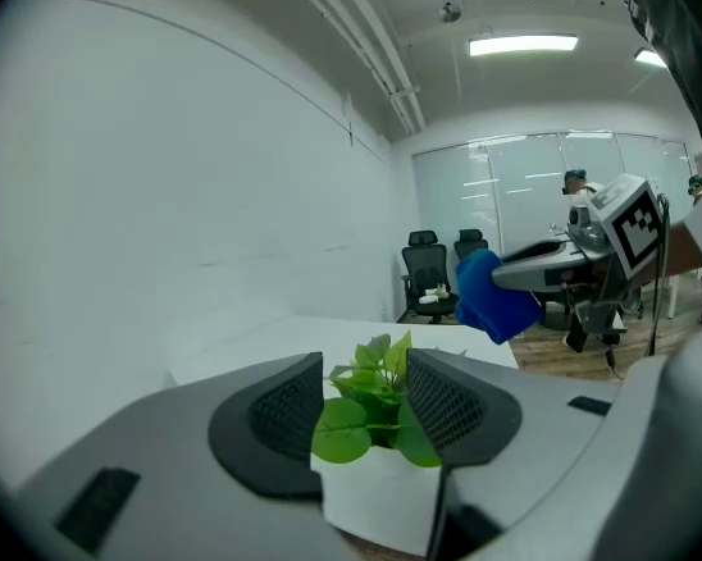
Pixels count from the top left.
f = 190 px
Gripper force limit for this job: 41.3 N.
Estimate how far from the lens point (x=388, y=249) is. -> 206 cm
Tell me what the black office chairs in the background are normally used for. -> They are normally used for sitting on, such as at a desk.
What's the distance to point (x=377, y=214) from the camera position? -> 183 cm
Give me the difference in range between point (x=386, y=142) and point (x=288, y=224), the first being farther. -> 122 cm
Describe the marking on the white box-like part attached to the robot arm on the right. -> A black-and-white square marker pattern
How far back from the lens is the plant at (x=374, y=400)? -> 18 cm
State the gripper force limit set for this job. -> The gripper force limit is 41.3 N.
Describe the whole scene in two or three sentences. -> A gripper's two jaws are positioned around a leafy green plant in a white pot, beside a white surface in a bright room. To the right, another gripper holds something blue and soft-looking. Office chairs, glass panels and a person wearing something over their face are in the background.
